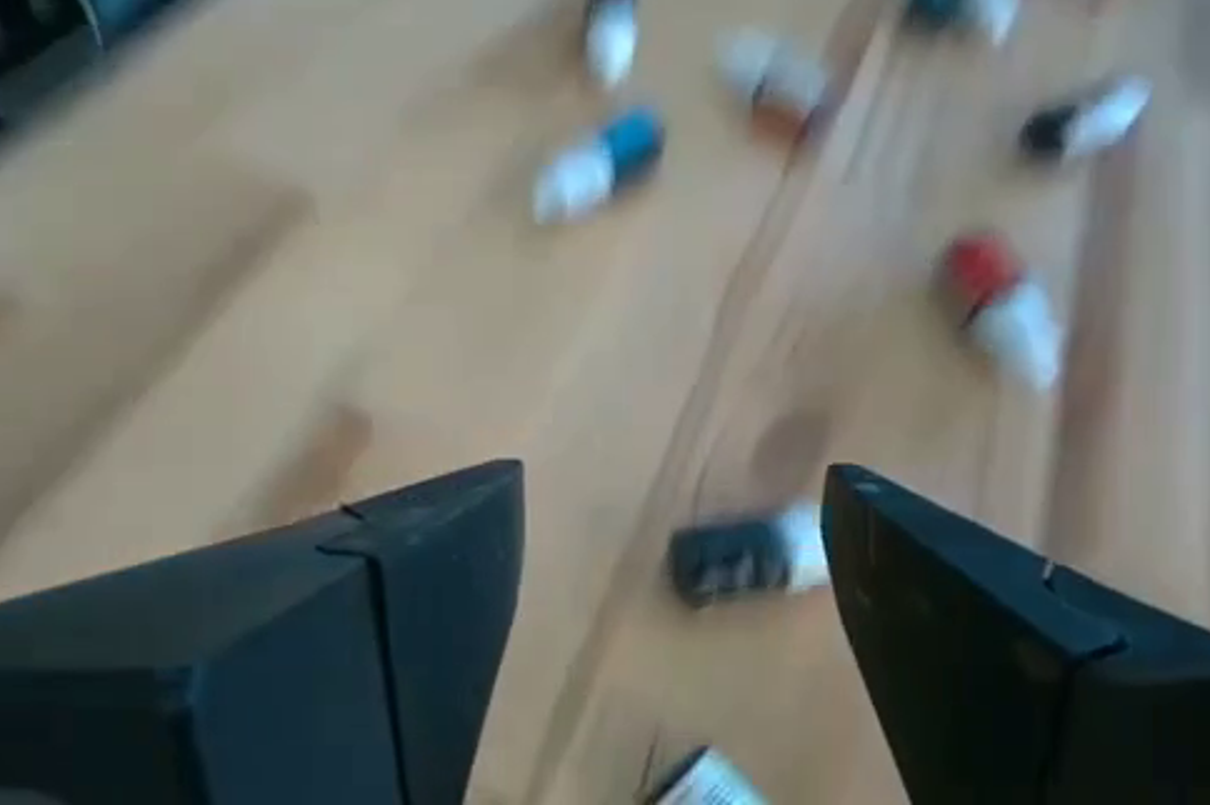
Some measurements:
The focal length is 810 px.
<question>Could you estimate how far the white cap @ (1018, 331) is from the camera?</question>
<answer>approximately 8.8 in</answer>
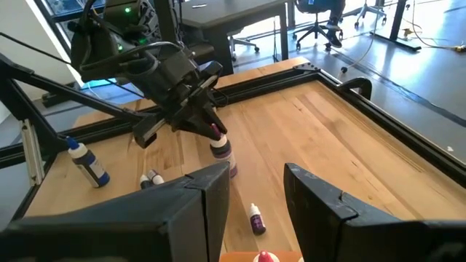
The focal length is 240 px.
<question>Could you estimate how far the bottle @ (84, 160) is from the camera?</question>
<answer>approximately 17.2 in</answer>
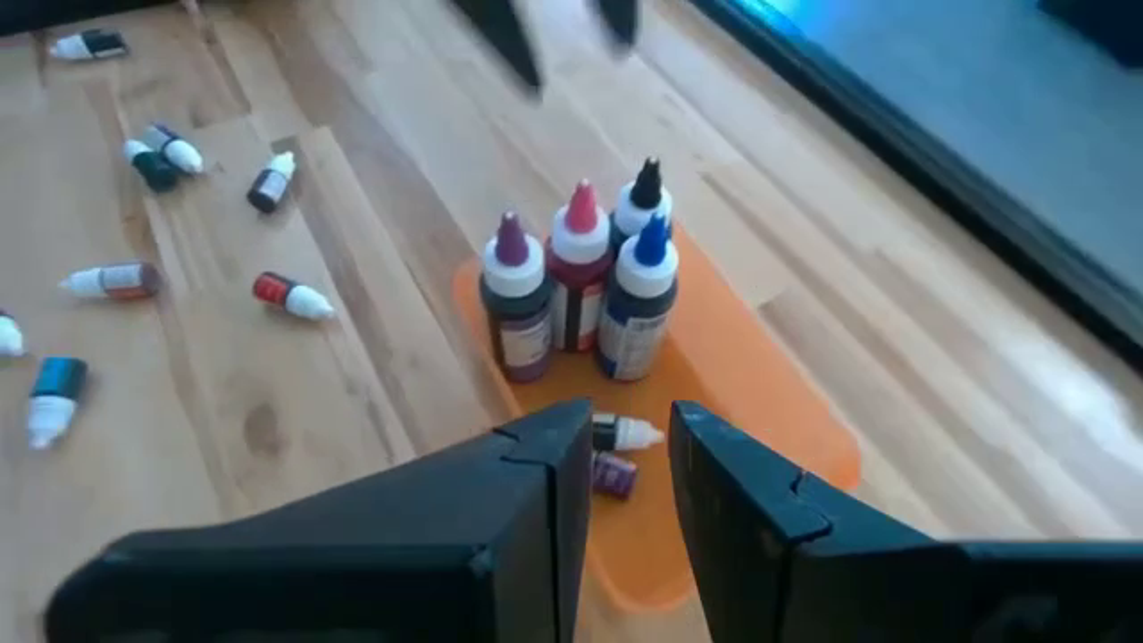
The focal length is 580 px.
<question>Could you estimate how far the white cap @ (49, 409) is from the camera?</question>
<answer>approximately 11.6 in</answer>
